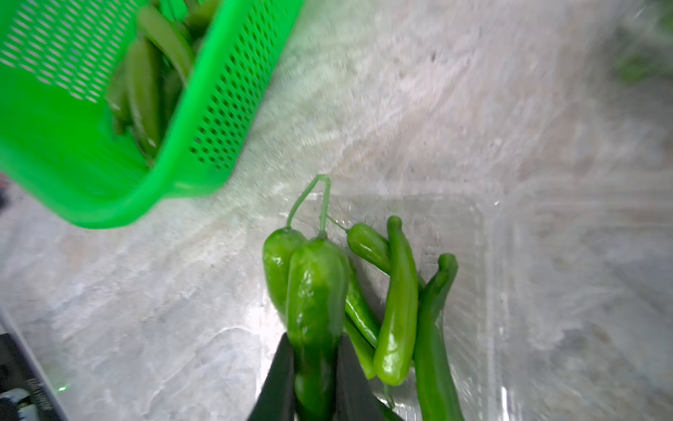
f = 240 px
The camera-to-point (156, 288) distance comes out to 24.0 cm.
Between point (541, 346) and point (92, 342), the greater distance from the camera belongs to point (92, 342).
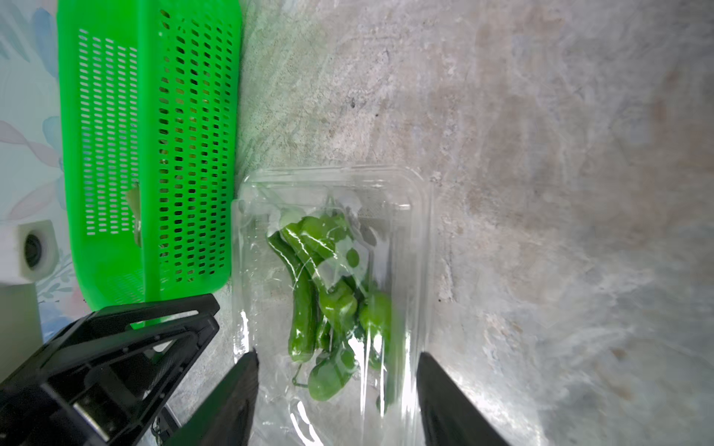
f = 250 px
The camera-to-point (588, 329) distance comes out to 12.7 cm.
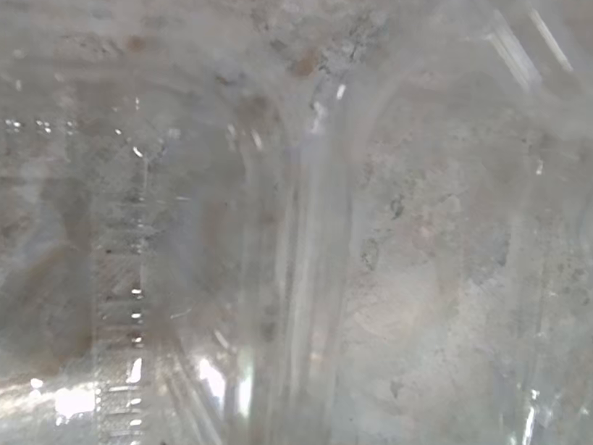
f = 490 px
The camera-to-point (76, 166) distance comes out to 11.1 cm.
